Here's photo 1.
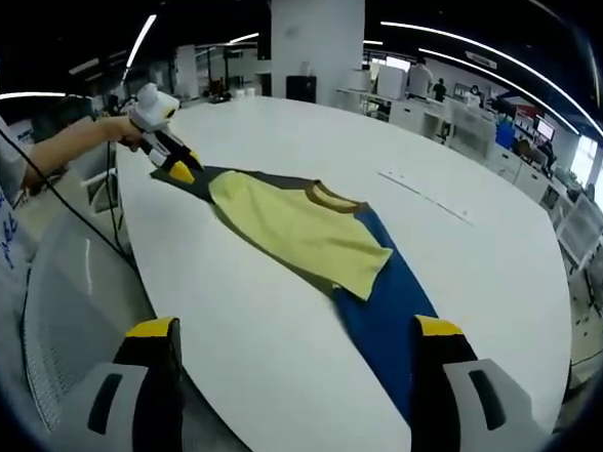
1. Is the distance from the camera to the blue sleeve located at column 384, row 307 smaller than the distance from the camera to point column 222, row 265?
Yes.
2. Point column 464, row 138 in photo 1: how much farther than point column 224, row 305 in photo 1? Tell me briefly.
My estimate is 1.069 metres.
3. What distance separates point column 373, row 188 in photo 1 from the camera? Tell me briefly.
The camera is 0.480 metres from point column 373, row 188 in photo 1.
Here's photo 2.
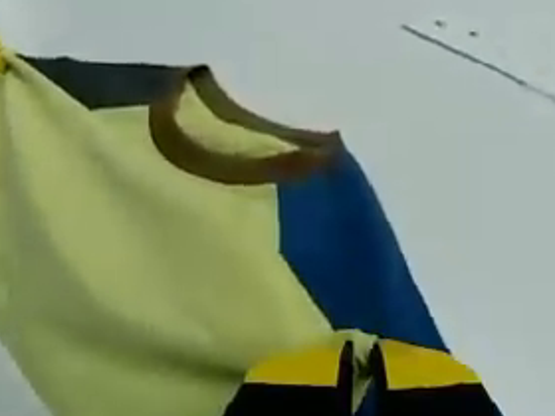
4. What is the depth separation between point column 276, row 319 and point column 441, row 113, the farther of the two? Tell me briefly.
0.099 metres behind.
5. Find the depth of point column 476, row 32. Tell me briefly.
About 0.332 metres from the camera.
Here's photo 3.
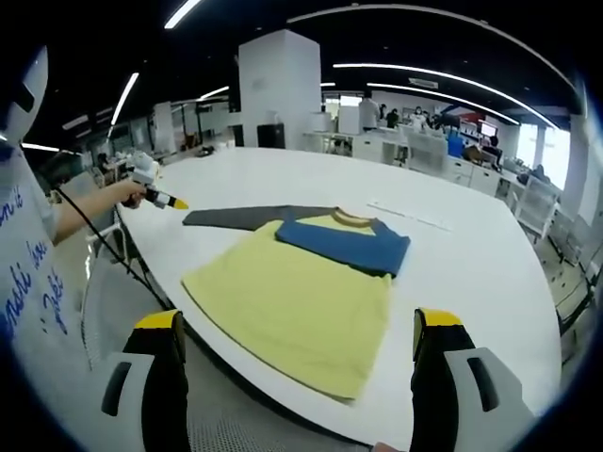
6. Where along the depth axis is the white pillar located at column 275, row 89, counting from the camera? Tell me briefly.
That's 2.518 metres.
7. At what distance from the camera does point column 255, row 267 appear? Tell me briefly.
0.383 metres or so.
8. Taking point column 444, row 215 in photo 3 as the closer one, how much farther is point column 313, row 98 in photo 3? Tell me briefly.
Looks like 2.404 metres.
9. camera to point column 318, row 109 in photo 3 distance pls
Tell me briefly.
It's 3.094 metres away.
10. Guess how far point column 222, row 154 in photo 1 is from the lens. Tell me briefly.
0.605 metres, roughly.
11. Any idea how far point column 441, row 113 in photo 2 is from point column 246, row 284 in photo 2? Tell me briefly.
It's about 0.176 metres.
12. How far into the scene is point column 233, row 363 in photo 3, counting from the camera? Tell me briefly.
Roughly 0.216 metres.
